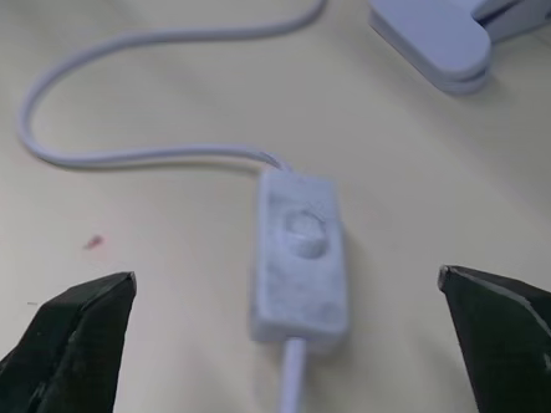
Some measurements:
[request] So how far away from us is pixel <143, 6> in this picture?
[reply] 10.6 inches.
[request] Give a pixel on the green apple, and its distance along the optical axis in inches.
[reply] Not in this picture.
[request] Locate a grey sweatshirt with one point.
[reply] Grey sweatshirt not visible.
[request] Tell me the distance from the viewpoint to pixel <489, 286>.
[reply] 3.5 inches.
[request] which is deeper the switch or pixel <376, 107>
[reply] Pixel <376, 107>.
